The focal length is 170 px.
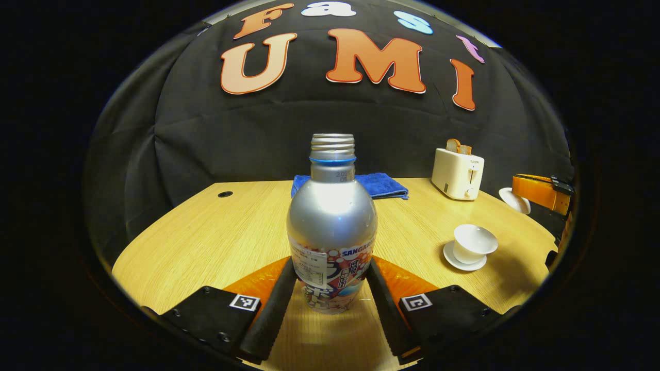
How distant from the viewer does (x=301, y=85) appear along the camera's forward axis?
431 mm

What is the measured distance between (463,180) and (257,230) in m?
0.569

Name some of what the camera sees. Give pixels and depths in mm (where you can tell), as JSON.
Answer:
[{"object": "wooden table", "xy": [206, 241], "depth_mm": 235}, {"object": "silver water bottle", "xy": [332, 217]}, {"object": "white teacup", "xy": [474, 242]}]

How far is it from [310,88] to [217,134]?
378 mm

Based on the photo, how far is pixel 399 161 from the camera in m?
0.592

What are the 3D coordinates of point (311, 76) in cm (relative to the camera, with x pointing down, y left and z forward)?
(-41.6, 5.8, 41.7)

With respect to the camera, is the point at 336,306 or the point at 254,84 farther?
the point at 254,84

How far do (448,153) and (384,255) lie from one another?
0.452m

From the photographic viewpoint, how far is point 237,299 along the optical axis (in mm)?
61

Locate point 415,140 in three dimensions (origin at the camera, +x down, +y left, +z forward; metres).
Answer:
(-0.214, -0.338, 0.556)

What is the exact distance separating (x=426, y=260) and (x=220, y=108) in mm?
741

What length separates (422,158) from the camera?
583 mm

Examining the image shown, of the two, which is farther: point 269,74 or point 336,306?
point 269,74

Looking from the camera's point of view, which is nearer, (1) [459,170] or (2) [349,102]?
(1) [459,170]

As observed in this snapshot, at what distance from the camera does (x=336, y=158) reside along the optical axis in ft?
0.285

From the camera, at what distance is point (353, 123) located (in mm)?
512

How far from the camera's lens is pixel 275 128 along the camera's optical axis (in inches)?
19.62

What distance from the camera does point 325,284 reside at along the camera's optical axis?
0.100m
